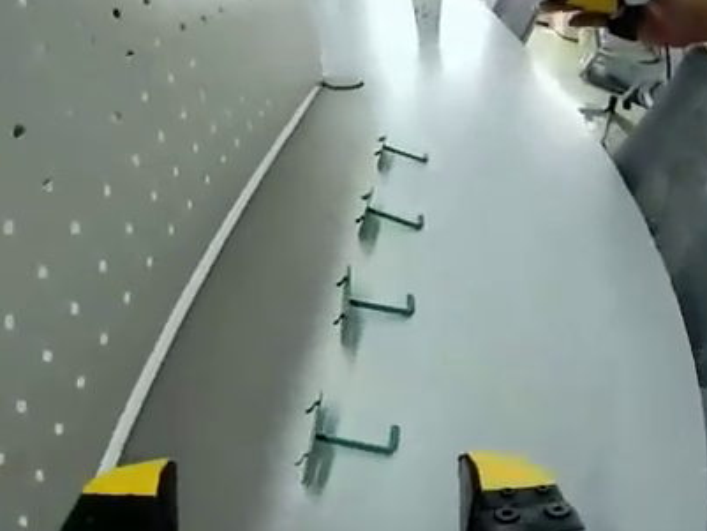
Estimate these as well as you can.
Report the depth value at the spot at (446, 493). In inches, please. Round it.
Answer:
6
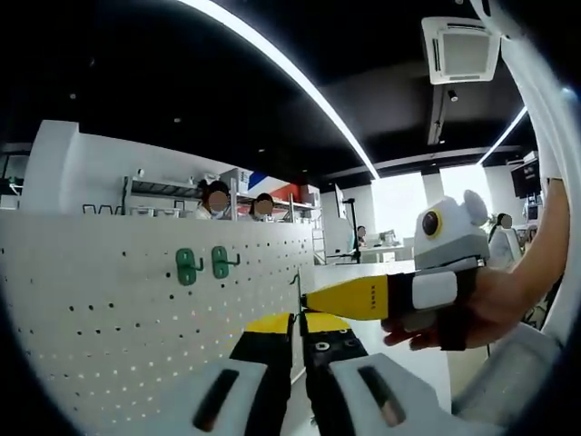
Report the depth value at the spot at (427, 340). In inches, please. Round it.
Answer:
4
